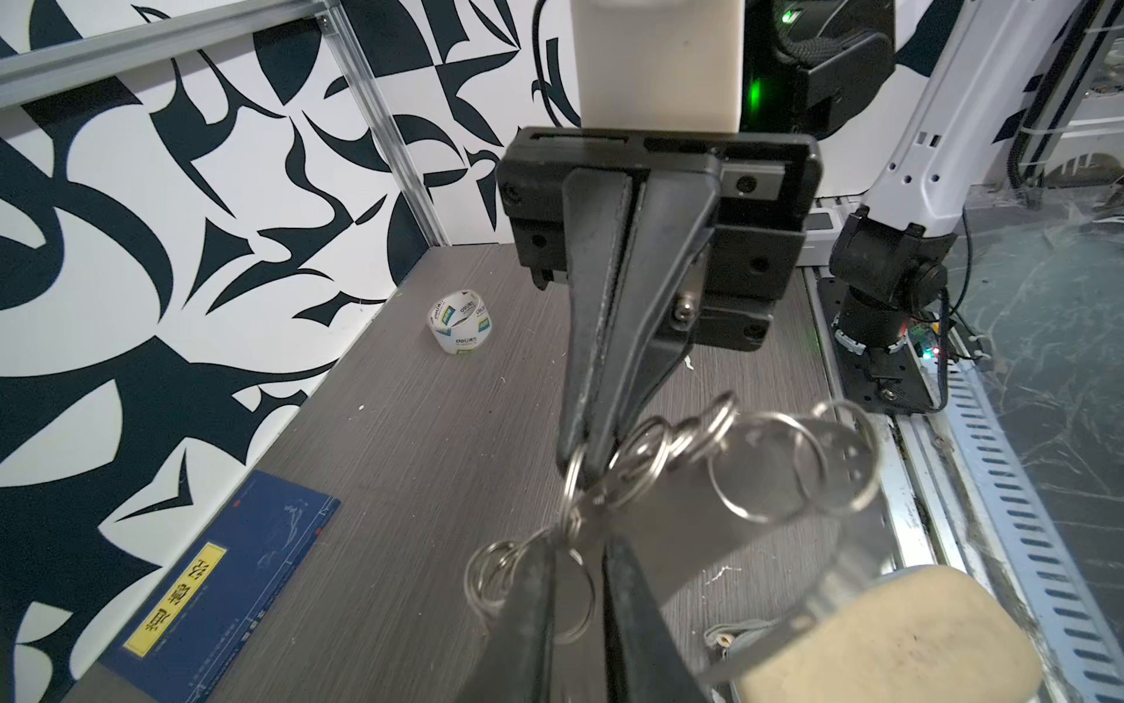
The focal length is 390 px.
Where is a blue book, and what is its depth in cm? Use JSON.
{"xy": [177, 645], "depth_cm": 37.3}
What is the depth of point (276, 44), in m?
0.580
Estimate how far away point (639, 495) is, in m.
0.092
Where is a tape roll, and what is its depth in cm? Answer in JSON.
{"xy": [458, 318], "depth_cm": 61.7}
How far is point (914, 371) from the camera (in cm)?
41.0
